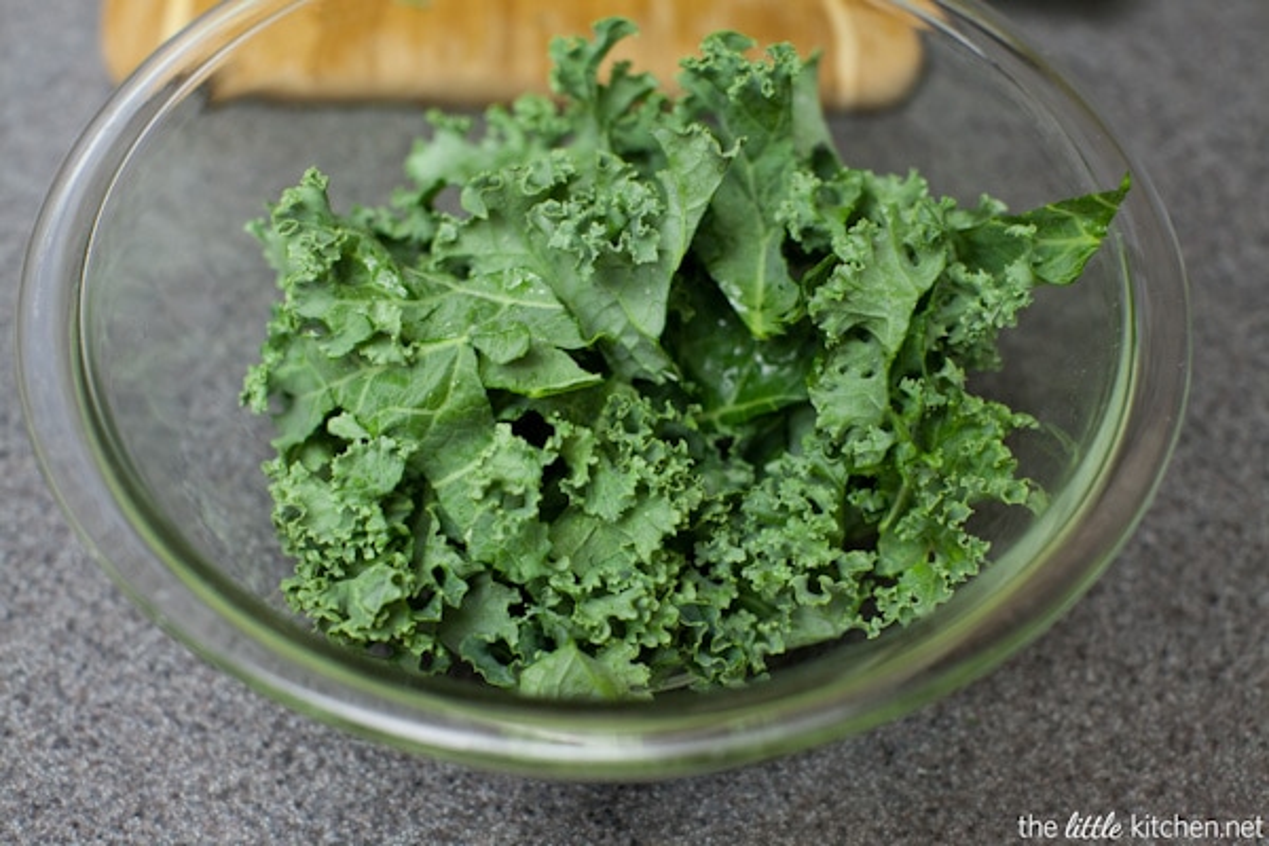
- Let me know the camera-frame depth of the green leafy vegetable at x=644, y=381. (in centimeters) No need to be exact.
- about 52 centimeters
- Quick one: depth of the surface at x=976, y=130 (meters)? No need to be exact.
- about 0.58 meters
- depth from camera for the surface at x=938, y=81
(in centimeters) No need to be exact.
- about 58 centimeters
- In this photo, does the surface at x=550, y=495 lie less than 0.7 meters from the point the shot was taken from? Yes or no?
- yes
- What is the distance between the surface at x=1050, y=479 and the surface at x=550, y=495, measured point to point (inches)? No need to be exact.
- about 4 inches
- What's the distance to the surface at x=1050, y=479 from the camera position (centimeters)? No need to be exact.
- about 49 centimeters
